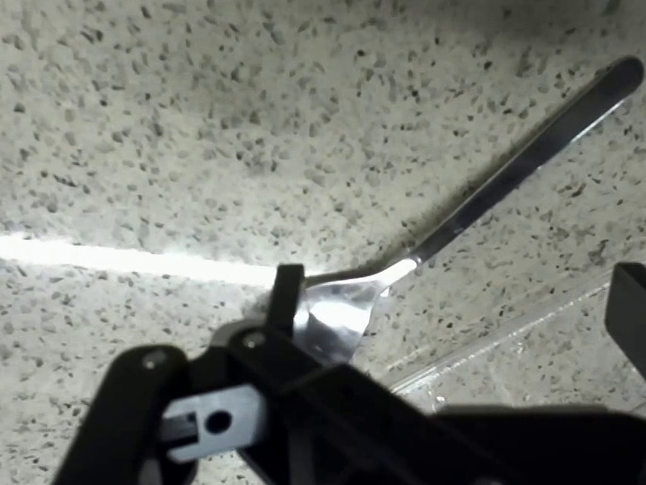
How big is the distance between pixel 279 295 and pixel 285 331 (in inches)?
0.57

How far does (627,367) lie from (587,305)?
4.5cm

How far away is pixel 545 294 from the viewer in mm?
233

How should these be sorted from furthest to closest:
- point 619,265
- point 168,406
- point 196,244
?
point 196,244
point 619,265
point 168,406

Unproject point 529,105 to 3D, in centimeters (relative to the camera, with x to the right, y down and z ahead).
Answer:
(7.5, -5.0, 20.0)

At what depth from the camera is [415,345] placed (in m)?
0.235

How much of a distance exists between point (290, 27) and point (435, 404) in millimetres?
168

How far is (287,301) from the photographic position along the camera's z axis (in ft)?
0.442

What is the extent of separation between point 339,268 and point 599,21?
5.06 inches

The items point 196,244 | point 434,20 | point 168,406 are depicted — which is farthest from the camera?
point 196,244

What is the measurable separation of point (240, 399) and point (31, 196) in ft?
0.398

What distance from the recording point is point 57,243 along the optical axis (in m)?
0.199

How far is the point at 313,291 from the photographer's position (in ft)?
0.711

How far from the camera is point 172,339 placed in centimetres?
21.9

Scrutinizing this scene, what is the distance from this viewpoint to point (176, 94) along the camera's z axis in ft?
0.605

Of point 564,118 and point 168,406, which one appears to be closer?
point 168,406

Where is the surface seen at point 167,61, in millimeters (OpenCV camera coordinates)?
(-49, -57, 180)

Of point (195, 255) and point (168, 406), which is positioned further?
point (195, 255)

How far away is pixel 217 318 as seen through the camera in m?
0.218

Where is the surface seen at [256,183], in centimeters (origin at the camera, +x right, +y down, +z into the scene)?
(-2.3, -2.1, 19.9)

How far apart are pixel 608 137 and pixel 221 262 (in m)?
0.154

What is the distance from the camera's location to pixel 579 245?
225mm

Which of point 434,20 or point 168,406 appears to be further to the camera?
point 434,20
